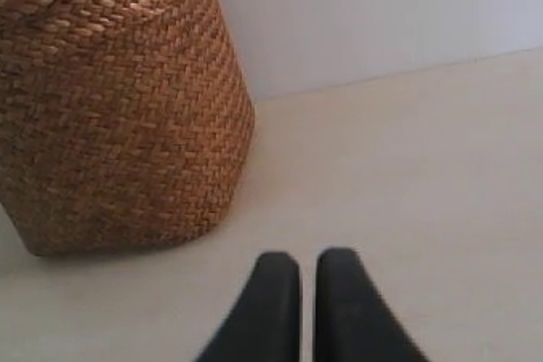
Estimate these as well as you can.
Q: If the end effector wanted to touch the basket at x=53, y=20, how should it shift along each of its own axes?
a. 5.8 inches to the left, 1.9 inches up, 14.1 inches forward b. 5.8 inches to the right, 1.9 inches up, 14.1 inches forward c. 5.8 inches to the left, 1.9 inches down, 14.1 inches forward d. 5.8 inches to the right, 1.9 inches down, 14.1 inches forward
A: c. 5.8 inches to the left, 1.9 inches down, 14.1 inches forward
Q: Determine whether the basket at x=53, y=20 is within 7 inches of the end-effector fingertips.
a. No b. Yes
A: a. No
